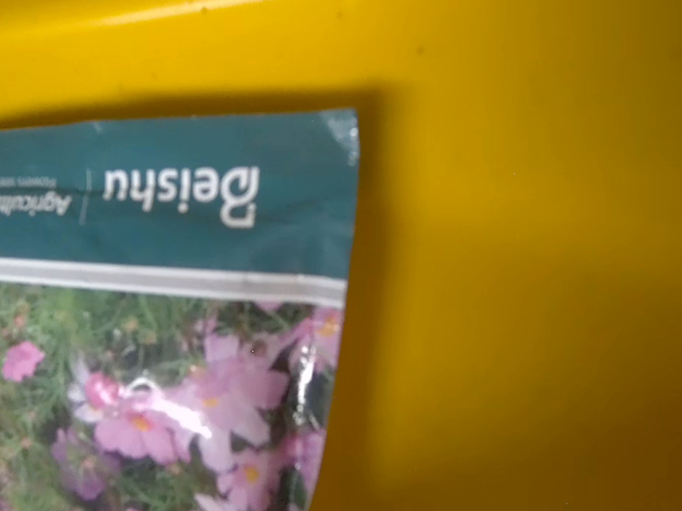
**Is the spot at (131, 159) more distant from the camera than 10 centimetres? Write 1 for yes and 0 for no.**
0

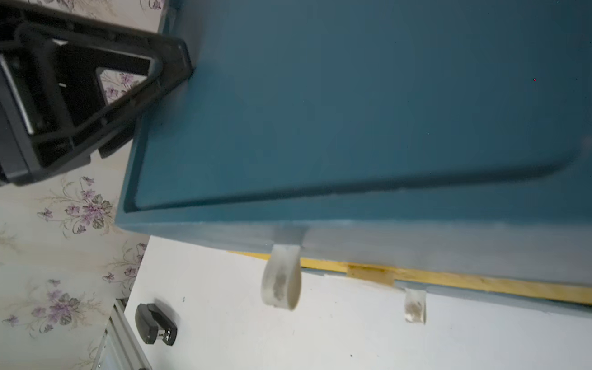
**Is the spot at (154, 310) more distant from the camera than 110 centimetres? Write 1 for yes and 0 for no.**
0

